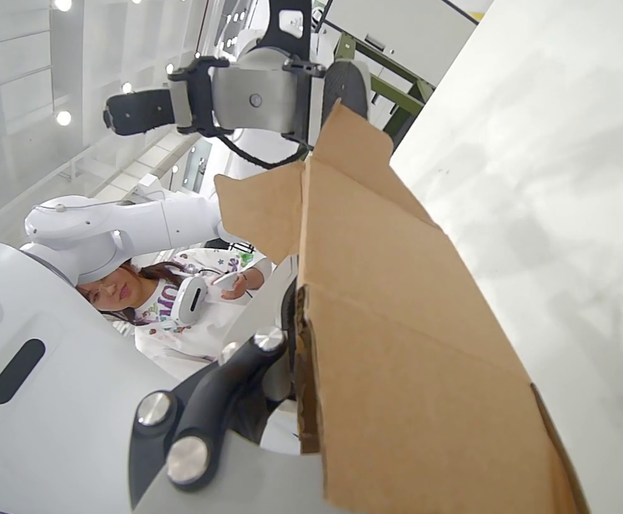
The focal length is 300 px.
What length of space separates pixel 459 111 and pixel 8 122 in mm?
4926

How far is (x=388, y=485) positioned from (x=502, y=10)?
0.568 meters

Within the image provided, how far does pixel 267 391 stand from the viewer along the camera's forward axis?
3.11 inches

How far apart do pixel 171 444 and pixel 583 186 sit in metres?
0.305

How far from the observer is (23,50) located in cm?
309.8

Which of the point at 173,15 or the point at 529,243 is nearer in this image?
the point at 529,243

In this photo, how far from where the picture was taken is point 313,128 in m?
0.195

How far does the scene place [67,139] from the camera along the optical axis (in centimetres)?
407.3

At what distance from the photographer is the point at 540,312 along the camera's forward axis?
22.4 cm

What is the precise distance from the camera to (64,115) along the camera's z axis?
151.26 inches

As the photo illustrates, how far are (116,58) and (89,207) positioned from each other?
5233 mm

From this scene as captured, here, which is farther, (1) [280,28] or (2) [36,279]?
(2) [36,279]

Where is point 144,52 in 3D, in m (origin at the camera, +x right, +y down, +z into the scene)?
(-2.646, -3.238, 4.513)

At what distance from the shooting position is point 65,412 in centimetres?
31.5

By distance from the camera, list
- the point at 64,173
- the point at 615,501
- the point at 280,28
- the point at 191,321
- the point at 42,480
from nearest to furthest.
1. the point at 615,501
2. the point at 280,28
3. the point at 42,480
4. the point at 191,321
5. the point at 64,173

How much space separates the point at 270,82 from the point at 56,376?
0.375 meters

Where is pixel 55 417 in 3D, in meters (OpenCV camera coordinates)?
(-0.271, 0.171, 0.307)

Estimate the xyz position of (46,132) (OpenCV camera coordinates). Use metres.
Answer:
(-3.503, -1.644, 3.755)

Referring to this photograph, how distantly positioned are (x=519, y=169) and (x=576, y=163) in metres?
0.058

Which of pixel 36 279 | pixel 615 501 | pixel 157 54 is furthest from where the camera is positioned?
pixel 157 54

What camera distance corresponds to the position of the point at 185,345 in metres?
0.899

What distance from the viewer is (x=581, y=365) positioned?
0.185 m

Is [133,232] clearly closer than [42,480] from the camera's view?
No
